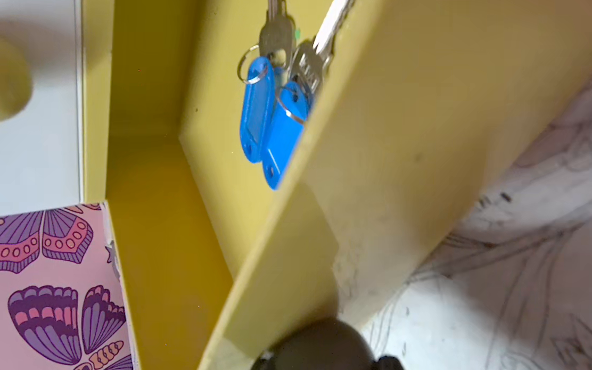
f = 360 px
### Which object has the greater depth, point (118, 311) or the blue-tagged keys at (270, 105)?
point (118, 311)

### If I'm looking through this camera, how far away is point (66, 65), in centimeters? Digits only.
14.8

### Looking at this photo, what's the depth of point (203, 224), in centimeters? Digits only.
22.6

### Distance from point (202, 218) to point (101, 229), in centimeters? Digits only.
56.0

